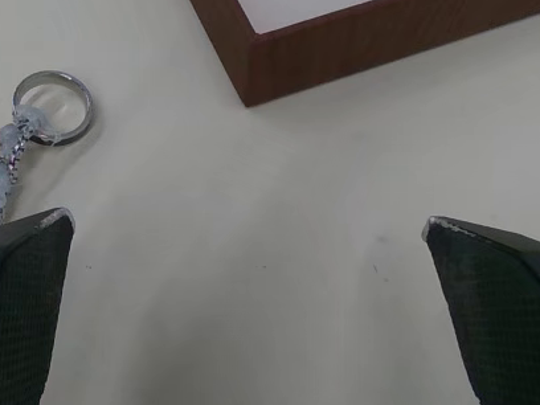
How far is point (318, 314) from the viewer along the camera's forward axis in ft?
0.412

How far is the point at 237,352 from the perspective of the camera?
120mm

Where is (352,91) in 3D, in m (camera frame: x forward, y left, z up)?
(0.155, -0.024, 0.033)

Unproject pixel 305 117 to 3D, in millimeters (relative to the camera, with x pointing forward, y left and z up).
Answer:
(150, -10, 24)

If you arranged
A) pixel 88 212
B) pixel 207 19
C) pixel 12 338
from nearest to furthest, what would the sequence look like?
1. pixel 12 338
2. pixel 88 212
3. pixel 207 19

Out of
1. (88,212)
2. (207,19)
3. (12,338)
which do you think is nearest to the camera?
(12,338)

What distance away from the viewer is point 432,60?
16.4cm

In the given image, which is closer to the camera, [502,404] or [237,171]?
[502,404]

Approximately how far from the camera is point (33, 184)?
5.15 inches

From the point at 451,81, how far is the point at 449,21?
18mm

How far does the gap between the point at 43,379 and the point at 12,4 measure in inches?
5.03

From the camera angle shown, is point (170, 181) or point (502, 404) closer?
point (502, 404)

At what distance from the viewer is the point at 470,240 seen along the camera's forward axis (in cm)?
9.0

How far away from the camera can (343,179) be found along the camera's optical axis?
0.468 feet

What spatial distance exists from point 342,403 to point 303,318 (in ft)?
0.066

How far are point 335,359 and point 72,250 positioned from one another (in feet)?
0.224

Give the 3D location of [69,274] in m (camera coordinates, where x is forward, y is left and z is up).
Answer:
(0.122, 0.049, -0.018)

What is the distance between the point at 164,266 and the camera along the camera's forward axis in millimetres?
126

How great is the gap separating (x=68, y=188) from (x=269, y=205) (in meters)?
0.053

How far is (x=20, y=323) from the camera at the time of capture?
0.235 ft

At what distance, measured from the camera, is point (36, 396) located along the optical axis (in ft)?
0.258

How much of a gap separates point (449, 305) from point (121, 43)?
0.388 ft

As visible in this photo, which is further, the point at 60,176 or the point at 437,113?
the point at 437,113
